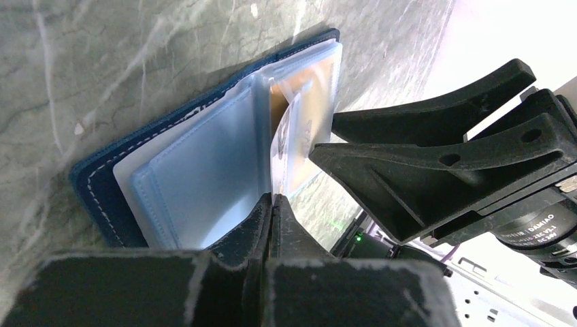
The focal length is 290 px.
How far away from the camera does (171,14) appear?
0.305 ft

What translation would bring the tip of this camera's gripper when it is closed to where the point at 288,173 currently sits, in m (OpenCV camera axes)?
(0.007, -0.013, 0.024)

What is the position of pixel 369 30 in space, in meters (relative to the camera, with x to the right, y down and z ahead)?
(0.062, -0.102, 0.221)

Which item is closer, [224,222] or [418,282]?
[418,282]

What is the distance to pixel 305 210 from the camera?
0.275m

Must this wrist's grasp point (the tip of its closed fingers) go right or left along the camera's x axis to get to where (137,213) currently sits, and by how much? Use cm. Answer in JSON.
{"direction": "left", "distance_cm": 4.4}

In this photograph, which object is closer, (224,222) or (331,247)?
(224,222)

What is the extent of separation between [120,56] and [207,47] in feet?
0.109

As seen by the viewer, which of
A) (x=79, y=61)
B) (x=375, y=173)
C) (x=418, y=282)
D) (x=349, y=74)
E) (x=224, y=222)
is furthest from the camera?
(x=349, y=74)

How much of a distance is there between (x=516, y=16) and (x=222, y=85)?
0.522 meters

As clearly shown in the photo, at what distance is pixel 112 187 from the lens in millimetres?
91

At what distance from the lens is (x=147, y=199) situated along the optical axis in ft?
0.312

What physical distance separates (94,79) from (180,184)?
42mm

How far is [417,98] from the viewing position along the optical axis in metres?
0.494

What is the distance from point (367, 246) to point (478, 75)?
346mm

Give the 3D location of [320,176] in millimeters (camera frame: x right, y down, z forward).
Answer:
(29, 10, 266)

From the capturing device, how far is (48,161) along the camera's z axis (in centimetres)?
8.2

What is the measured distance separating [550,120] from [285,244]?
12.6 centimetres

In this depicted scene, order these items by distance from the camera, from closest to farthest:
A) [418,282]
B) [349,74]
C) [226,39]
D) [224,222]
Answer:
[418,282], [226,39], [224,222], [349,74]

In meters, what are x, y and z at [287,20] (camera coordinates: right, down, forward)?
(0.000, -0.069, 0.140)

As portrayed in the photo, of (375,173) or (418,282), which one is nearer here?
(418,282)

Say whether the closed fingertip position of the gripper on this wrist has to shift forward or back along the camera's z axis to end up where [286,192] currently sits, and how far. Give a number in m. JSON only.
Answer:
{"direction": "forward", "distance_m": 0.029}

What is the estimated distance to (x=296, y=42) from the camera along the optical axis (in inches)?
6.05

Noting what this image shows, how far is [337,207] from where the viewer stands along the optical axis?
365mm

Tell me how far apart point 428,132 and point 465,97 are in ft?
0.098

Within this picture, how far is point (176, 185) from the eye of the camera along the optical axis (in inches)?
4.10

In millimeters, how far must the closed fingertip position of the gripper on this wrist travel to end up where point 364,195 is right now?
68
